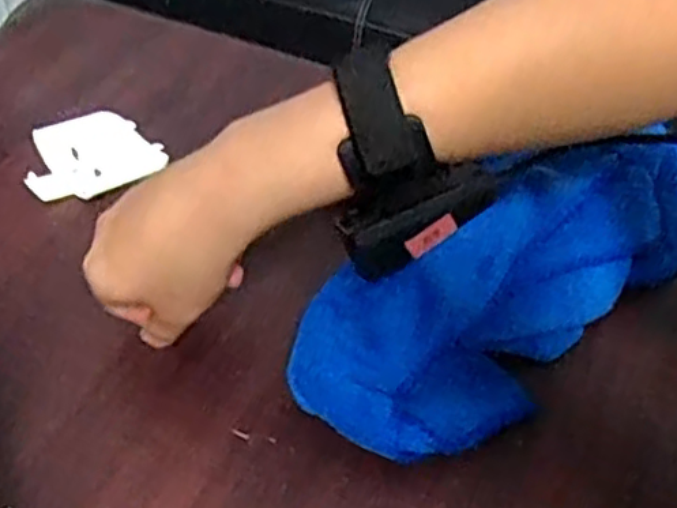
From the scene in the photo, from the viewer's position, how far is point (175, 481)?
367 mm

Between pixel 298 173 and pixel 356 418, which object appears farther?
pixel 356 418

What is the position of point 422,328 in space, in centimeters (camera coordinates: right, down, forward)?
(4.1, 3.7, 40.0)

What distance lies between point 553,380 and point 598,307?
4.9 centimetres

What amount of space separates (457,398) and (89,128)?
11.97 inches

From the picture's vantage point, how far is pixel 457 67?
1.008 ft

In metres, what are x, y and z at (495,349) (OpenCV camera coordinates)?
(0.079, 0.048, 0.414)

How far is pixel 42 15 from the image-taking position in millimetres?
638

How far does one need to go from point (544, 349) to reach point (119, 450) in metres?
0.216

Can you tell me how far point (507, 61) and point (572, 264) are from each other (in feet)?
0.523

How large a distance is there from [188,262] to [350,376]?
0.310 feet

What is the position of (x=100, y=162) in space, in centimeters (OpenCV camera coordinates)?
(-15.1, -5.8, 51.8)

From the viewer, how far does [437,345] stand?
0.400 m

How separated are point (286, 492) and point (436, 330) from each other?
106mm

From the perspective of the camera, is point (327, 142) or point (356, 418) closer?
point (327, 142)

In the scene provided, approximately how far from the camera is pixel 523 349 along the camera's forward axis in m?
0.418

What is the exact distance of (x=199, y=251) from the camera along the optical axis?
0.330m

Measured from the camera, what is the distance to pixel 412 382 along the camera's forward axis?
0.382m

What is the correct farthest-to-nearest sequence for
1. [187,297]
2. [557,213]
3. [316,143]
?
[557,213], [187,297], [316,143]

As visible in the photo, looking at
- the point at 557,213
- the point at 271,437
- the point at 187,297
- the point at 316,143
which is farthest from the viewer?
the point at 557,213

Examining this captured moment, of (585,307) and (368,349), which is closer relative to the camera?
(368,349)

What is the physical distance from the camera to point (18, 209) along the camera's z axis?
498mm

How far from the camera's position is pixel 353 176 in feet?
1.058
